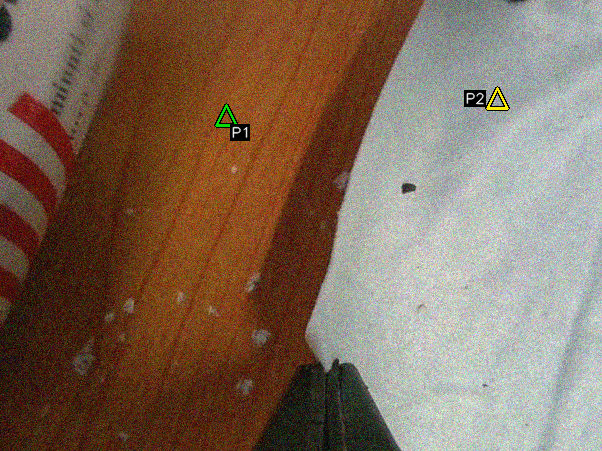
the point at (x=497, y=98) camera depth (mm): 116
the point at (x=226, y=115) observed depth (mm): 119
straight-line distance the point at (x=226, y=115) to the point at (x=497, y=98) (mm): 73
